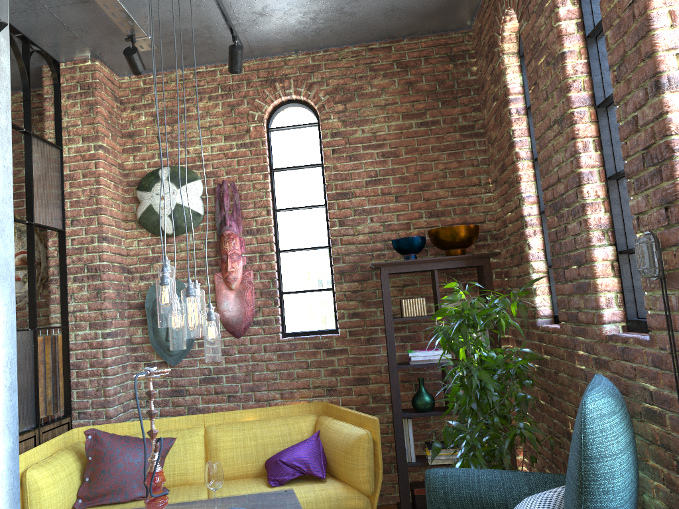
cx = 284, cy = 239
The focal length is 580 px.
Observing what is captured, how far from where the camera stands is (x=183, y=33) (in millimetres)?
3952

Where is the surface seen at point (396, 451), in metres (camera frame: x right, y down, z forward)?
(0.71, 1.32, 3.64)

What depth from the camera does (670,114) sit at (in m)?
1.76

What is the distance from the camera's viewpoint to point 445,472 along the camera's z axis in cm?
253

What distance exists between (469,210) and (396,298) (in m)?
0.80

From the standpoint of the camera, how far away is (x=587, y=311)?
2517 millimetres

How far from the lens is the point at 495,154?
3839 millimetres

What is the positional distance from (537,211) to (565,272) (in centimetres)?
71

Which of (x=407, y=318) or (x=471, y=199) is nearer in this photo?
(x=407, y=318)

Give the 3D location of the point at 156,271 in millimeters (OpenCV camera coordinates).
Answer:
(-950, 238, 4344)

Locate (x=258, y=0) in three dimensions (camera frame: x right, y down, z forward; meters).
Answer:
(-0.16, -1.48, 3.62)

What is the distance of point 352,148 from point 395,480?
232cm

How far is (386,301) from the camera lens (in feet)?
12.3

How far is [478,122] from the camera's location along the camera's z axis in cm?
414

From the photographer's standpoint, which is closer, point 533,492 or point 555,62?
point 533,492

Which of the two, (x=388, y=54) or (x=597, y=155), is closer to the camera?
(x=597, y=155)

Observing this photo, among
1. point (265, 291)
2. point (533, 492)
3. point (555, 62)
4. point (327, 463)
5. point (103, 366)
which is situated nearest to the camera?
point (533, 492)

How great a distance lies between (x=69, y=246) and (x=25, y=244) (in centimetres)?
57

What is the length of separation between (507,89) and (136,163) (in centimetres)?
266

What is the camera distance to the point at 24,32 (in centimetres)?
377

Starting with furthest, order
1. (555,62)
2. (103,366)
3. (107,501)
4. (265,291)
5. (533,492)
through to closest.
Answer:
(265,291) → (103,366) → (107,501) → (555,62) → (533,492)

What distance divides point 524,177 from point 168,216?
2403mm

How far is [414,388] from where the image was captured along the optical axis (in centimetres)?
400
